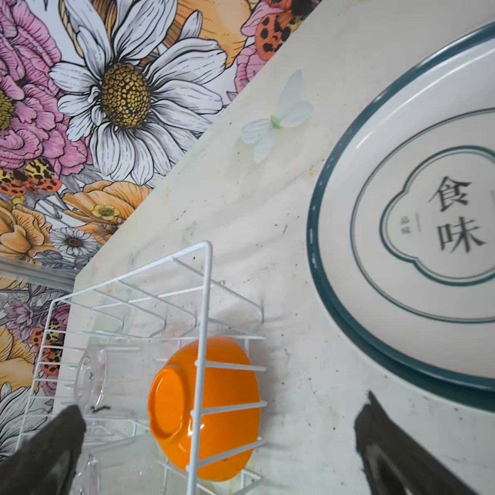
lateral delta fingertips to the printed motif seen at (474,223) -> It's 0.144 m to the right.
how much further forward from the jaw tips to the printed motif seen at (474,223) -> Still 0.083 m.
